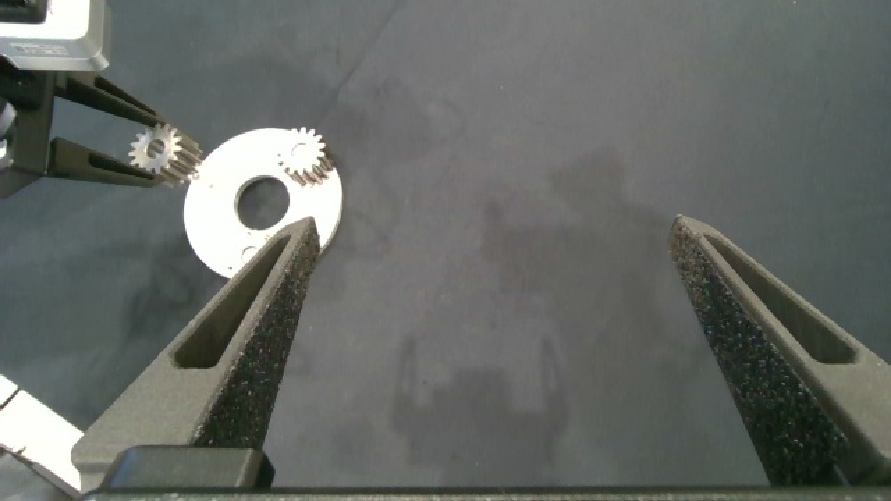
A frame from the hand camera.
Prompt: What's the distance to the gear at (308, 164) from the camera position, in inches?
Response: 15.1

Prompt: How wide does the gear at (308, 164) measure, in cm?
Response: 4.5

